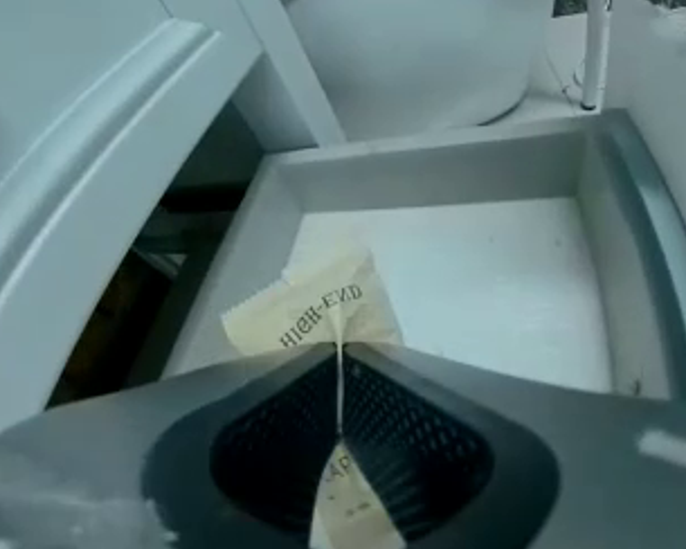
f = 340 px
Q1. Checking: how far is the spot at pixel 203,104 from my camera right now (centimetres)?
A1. It's 13.5 cm away.

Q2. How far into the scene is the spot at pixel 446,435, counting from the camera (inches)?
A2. 3.1 in, roughly.

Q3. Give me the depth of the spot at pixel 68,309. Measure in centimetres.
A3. Its depth is about 9.6 cm.

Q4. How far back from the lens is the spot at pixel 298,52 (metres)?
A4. Depth: 0.207 m.

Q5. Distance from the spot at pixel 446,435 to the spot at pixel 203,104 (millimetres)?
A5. I'd say 155 mm.

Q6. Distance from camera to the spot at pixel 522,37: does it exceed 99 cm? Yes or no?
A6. No.

